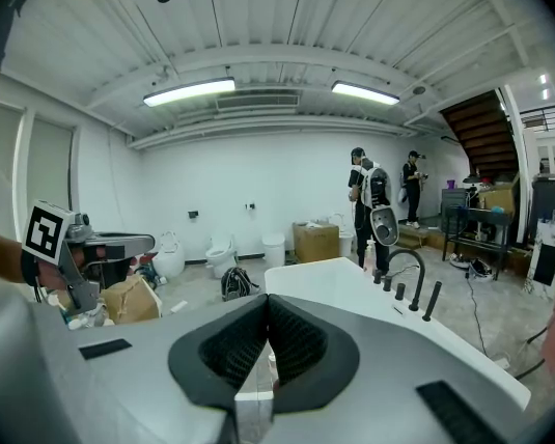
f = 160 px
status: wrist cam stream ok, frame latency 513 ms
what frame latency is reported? 513 ms
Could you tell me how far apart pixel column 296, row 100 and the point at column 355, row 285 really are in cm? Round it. Somewhere around 258 centimeters.
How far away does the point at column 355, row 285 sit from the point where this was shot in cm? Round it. Roughly 103 centimeters.
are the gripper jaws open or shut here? The two dark jaws look closed or nearly closed, meeting at the far end.
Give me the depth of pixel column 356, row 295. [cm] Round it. Looks like 97 centimeters.
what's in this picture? A fisheye shot past a dark two-part gripper shows a bright workshop-like room with toilets along the wall, cardboard boxes, a white surface with a black faucet, and two people in dark clothes standing at the back.
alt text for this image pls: Wide-angle gripper view of a white-walled room with toilets, a white sink-like surface and two people in the background.
